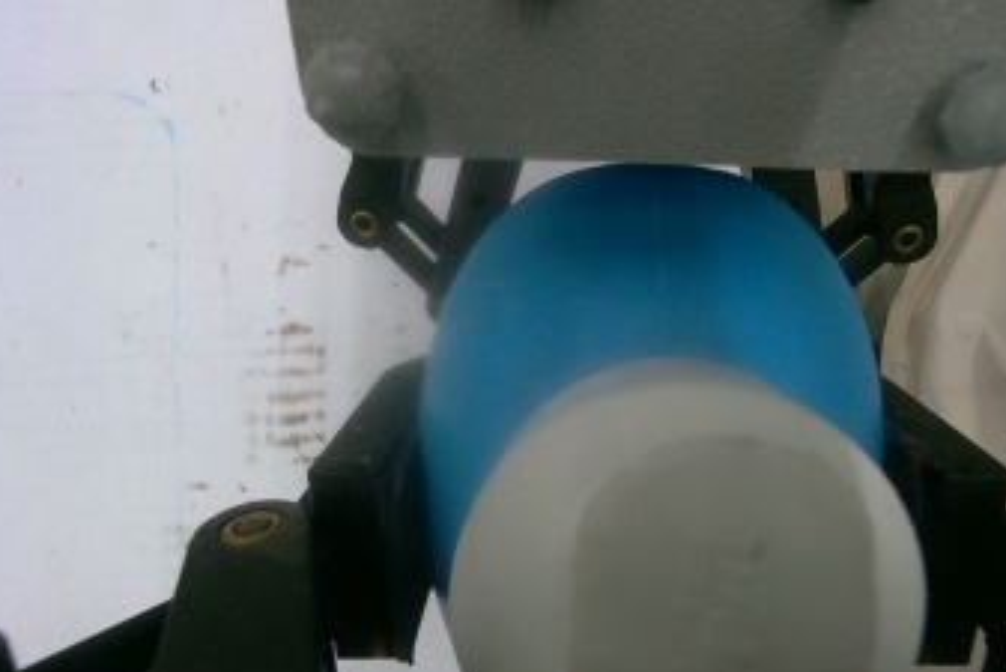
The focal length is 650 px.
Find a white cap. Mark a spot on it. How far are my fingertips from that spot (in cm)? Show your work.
Where the fingertips would meet: at (623, 396), depth ≈ 11.2 cm
White cap: at (688, 577), depth ≈ 5.8 cm
Ahead = object depth - fingertip depth = 5.8 - 11.2 = -5.4 cm
Right of the fingertips ≈ 0.1 cm
Down from the fingertips ≈ 1.3 cm
Total distance = √(ahead² + right² + down²) = √((-5.4)² + 0.1² + 1.3²) = 5.6 cm
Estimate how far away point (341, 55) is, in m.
0.06
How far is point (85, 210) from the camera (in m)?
0.32
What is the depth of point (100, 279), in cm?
32.5
